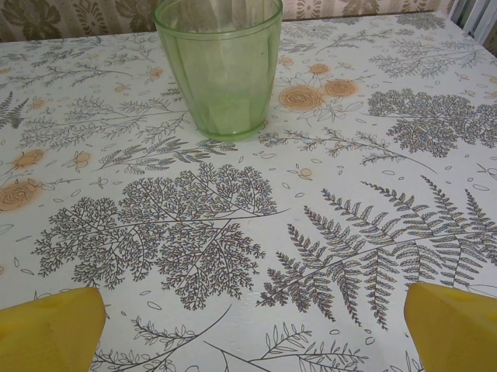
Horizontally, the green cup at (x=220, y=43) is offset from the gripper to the left.
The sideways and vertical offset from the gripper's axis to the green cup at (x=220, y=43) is 18 mm left and 73 mm up.
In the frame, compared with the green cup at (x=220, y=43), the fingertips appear lower.
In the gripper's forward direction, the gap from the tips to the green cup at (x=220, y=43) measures 122 mm.
